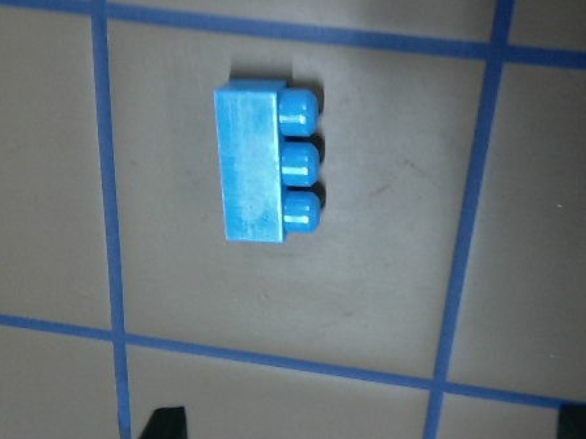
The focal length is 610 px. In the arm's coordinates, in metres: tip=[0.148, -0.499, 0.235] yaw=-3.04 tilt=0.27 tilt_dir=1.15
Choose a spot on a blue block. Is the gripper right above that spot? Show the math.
Blue block: at (260, 114)
Spot straight below the gripper: (400, 162)
Offset right in the image ~ -0.079 m
Offset up in the image ~ 0.037 m
Image right, in the arm's axes = (cos(yaw), sin(yaw)) = (cos(-3.04), sin(-3.04)) = (-0.995, -0.101)
Image up, in the arm's axes = (-sin(yaw), cos(yaw)) = (0.101, -0.995)
Move = offset right * image right + offset up * image up = -0.079 * (-0.995, -0.101) + 0.037 * (0.101, -0.995) = (0.082, -0.029) m
New position = tip + move = (0.148, -0.499) + (0.082, -0.029) = (0.230, -0.528) m
Distance to move = sqrt(0.082**2 + (-0.029)**2) = 0.087 m
Lined up (within 0.02 m)? 0.087 >= 0.02, so no
